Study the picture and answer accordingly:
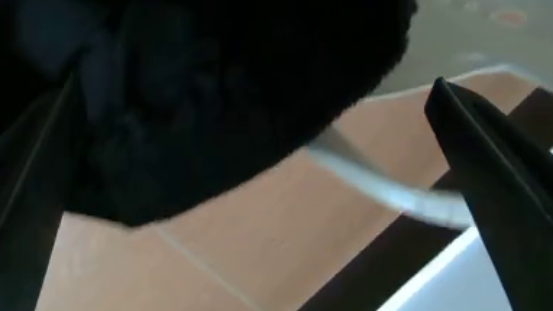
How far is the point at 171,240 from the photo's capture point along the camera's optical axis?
0.606 meters

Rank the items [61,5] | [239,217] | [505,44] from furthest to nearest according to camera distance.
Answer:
[239,217], [505,44], [61,5]

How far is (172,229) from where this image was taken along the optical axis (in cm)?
59.9

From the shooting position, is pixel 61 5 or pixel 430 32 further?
pixel 430 32

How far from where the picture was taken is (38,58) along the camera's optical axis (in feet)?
0.579

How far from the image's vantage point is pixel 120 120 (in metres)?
0.184

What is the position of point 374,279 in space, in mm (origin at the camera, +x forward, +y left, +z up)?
(646, -124, -160)

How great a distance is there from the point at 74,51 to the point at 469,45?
235 millimetres

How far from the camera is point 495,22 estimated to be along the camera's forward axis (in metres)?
0.307

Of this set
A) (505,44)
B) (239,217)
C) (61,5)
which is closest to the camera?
(61,5)

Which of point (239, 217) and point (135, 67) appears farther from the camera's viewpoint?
point (239, 217)

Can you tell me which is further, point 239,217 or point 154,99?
point 239,217

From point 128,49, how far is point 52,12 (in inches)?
1.21

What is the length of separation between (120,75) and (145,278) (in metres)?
0.489

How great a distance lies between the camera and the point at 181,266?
623 millimetres

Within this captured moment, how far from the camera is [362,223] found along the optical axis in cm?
67.5

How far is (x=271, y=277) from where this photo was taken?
0.666 m

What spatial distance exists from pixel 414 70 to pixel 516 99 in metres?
0.437

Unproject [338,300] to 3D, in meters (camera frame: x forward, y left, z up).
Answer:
(0.661, -0.079, -0.192)

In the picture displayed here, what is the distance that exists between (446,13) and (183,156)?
0.238 m

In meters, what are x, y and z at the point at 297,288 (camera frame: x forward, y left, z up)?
(0.685, -0.026, -0.185)

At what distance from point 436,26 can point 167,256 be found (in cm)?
43.7

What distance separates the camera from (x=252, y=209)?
2.039ft
